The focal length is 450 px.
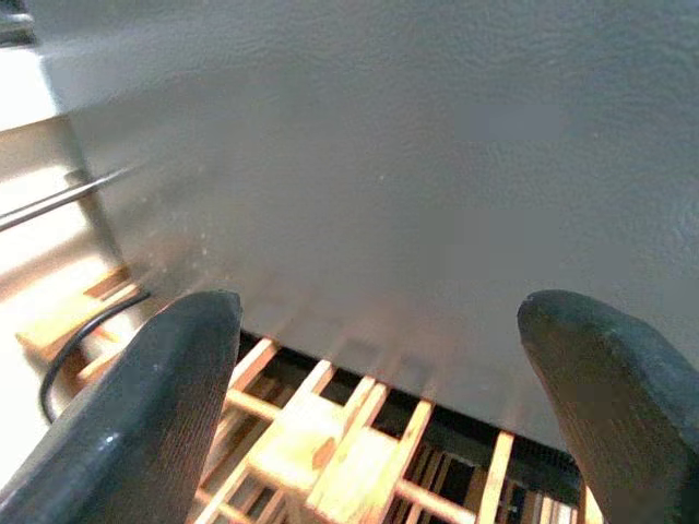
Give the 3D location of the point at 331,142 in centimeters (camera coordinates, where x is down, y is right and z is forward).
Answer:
(-5.4, -1.2, 19.0)

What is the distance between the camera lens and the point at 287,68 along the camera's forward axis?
0.592 ft

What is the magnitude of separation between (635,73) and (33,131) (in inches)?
13.05

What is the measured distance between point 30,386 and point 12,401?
13 mm

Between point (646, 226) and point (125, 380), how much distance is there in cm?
16.0

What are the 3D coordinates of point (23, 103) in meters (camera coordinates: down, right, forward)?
(-0.101, -0.204, 0.267)

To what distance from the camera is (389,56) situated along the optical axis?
160mm

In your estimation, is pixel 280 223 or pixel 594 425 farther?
pixel 280 223

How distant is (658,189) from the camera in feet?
0.472

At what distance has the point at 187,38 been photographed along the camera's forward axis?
0.194 meters

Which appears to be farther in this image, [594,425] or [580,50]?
[580,50]

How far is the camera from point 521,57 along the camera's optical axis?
0.141m

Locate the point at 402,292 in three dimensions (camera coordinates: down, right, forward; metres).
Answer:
(0.011, 0.021, 0.218)

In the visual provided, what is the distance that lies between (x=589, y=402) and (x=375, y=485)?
0.173m

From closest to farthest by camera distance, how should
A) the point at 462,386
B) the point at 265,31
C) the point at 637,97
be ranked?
the point at 637,97 < the point at 265,31 < the point at 462,386

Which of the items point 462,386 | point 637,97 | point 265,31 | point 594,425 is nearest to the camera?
point 594,425

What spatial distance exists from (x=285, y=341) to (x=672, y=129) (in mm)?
229

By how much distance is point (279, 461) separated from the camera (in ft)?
0.760

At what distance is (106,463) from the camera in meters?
0.053

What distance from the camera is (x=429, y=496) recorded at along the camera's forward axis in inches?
8.74

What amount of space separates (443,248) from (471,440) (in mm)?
126

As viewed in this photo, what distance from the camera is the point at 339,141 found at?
18.8 centimetres

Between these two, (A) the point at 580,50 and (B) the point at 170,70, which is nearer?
(A) the point at 580,50
